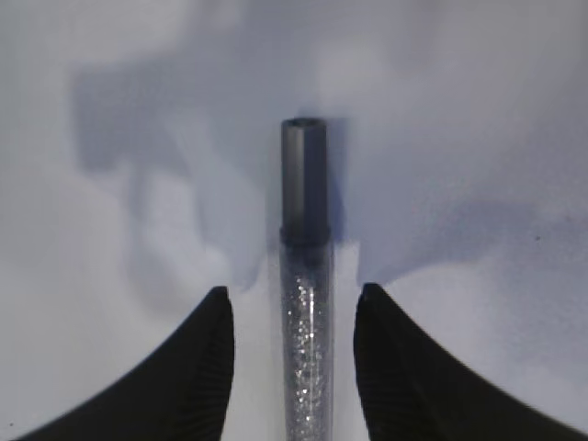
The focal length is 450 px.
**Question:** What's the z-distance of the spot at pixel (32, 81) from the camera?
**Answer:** 12.5 centimeters

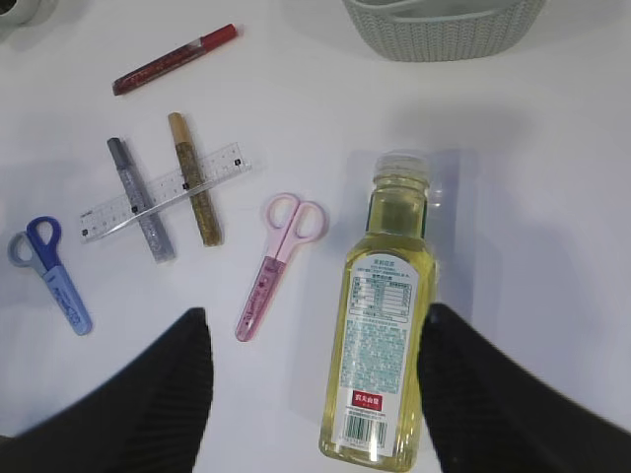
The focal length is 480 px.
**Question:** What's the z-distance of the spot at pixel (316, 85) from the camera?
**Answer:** 42.1 centimeters

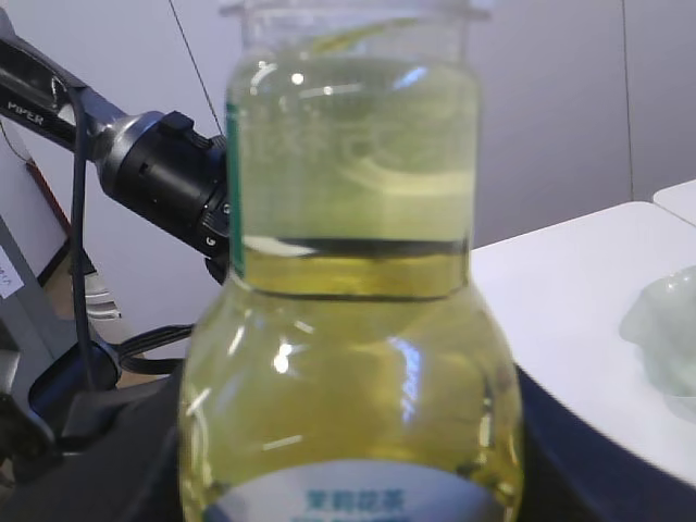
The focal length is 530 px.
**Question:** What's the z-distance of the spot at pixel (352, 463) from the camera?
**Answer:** 7.4 centimeters

